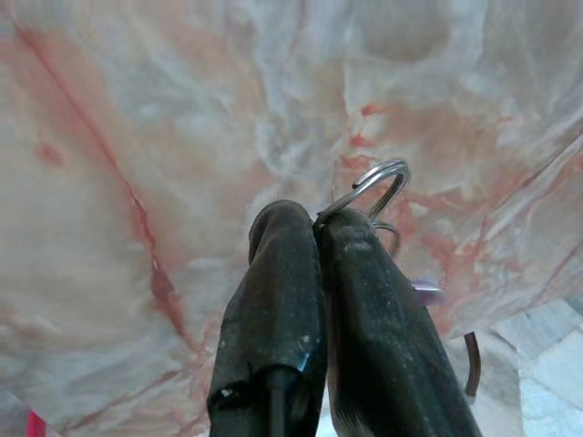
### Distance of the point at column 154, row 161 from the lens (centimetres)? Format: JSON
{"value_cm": 21.1}

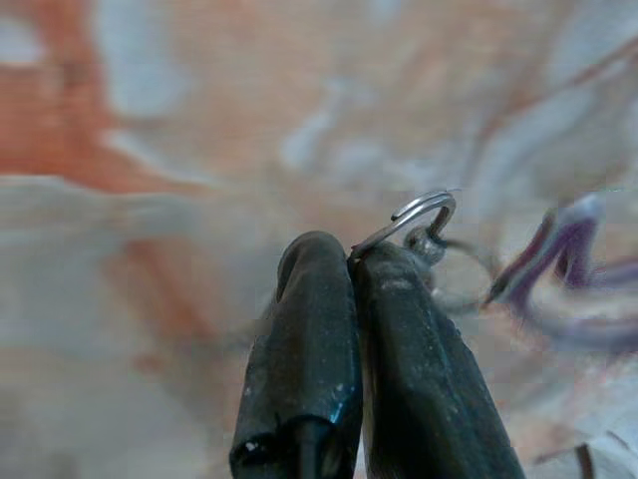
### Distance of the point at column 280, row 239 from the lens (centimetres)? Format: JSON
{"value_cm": 14.9}

